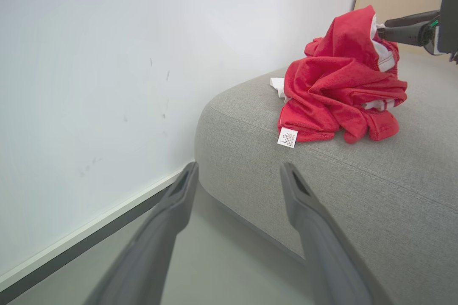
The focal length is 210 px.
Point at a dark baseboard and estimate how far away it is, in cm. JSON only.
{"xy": [72, 250], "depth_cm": 45.2}
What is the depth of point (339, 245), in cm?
6.9
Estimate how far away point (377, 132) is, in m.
0.29
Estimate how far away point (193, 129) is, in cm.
61.7
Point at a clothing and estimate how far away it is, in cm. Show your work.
Position in the image: (339, 97)
Edge pixels: (286, 72), (397, 75)
Span in pixels = √((397 - 286)² + (75 - 72)²) = 111 px
Real span ≈ 16.3 cm
Distance from the camera = focal length × real span / span in pixels = 210 × 16.3 / 111 = 30.8 cm
